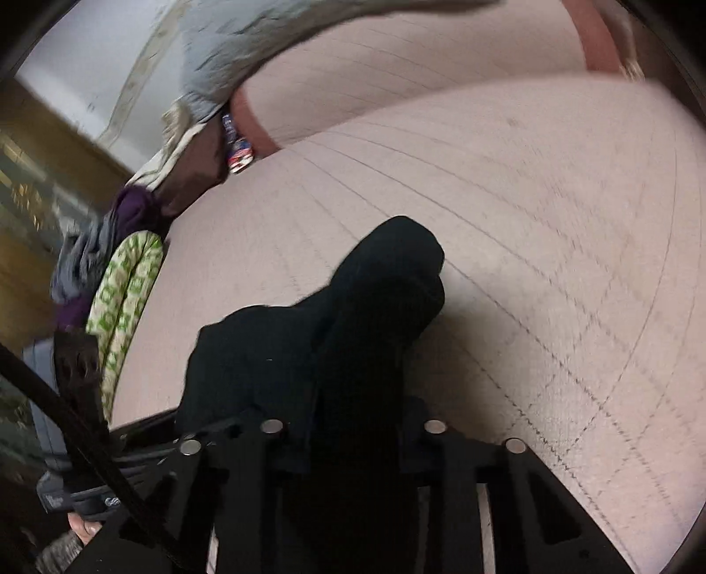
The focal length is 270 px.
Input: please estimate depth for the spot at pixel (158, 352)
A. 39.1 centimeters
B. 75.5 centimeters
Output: A
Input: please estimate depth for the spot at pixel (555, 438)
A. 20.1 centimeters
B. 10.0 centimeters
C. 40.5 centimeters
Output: B
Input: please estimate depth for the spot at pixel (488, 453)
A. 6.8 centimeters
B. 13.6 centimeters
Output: A
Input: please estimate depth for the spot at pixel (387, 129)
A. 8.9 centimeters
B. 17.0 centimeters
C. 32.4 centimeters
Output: C
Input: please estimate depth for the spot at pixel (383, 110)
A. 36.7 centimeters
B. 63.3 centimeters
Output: A
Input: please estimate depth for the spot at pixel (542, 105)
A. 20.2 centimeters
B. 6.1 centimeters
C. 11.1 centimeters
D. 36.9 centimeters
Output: A
